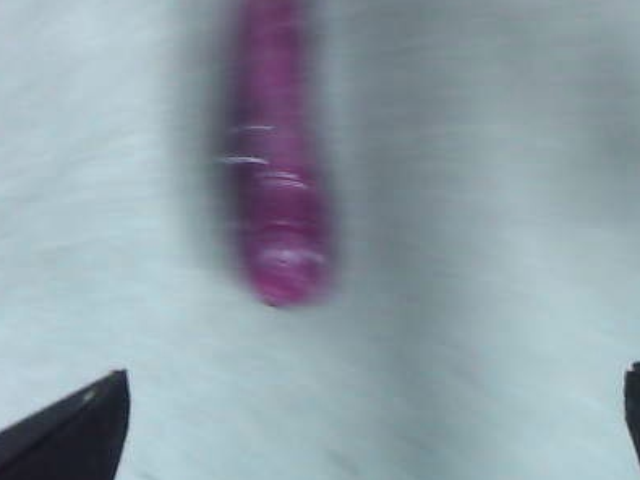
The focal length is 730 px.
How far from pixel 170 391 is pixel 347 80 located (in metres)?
0.148

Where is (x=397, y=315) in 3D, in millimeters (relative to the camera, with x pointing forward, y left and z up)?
(294, -31, -30)

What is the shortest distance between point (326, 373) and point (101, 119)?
5.82 inches

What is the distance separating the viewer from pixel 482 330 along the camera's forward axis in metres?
0.287

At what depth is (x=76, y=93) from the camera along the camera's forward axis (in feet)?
1.092

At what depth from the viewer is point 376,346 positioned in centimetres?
29.3

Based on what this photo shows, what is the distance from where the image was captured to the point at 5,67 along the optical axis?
0.340 m

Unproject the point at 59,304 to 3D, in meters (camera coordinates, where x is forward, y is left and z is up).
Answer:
(0.316, 0.108, -0.027)

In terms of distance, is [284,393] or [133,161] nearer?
[284,393]

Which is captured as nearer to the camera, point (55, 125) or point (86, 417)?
point (86, 417)

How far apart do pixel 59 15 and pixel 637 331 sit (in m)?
0.282

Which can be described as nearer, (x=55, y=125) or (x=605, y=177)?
(x=605, y=177)

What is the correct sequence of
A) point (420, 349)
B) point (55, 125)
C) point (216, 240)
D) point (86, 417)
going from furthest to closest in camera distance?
point (55, 125) > point (216, 240) > point (420, 349) > point (86, 417)

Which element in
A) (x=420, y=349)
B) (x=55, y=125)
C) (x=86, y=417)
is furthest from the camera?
(x=55, y=125)

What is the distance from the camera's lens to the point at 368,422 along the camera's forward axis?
287 mm

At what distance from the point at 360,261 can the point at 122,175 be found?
109 mm

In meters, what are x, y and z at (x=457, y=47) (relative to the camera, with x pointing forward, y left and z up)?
(0.310, -0.059, 0.082)

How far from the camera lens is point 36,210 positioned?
1.069 ft

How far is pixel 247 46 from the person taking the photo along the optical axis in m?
0.289

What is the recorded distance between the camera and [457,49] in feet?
1.015

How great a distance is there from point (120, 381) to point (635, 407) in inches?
3.47

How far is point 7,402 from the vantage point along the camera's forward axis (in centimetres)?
31.1

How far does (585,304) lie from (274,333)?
0.409 ft
